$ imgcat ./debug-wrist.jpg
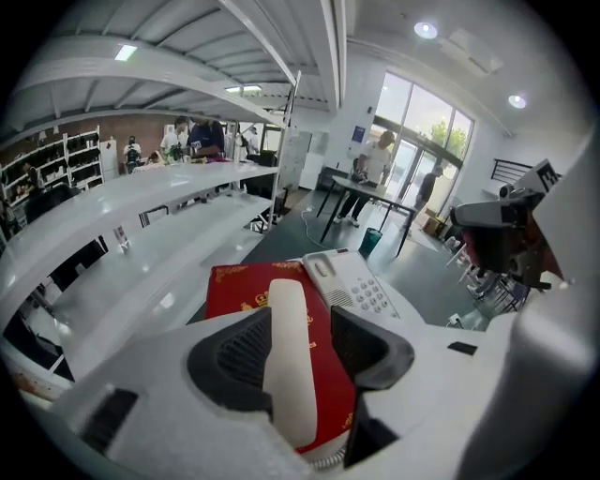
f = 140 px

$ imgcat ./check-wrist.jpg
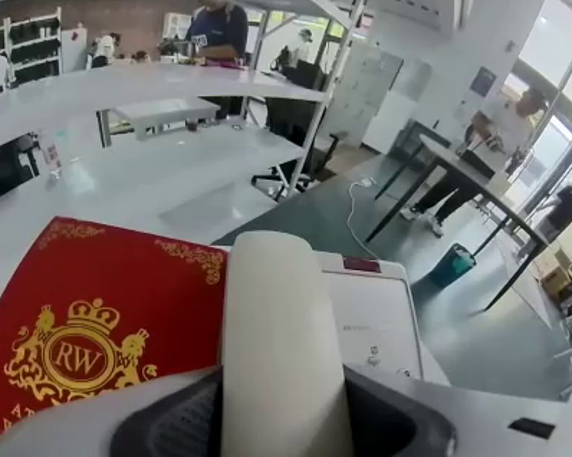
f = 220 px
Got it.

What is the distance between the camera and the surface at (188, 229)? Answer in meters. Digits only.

1.3

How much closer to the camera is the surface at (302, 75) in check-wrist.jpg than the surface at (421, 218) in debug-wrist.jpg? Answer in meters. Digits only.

2.7

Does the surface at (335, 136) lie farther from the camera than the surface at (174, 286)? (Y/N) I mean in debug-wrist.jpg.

Y.

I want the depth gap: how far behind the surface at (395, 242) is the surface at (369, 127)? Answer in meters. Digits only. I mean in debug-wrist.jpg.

0.9

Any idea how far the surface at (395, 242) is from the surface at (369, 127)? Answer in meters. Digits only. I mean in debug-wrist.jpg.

3.4

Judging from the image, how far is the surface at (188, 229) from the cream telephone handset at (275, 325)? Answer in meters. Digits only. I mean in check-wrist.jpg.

1.3

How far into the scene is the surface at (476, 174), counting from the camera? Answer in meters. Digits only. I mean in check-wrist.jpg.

1.3

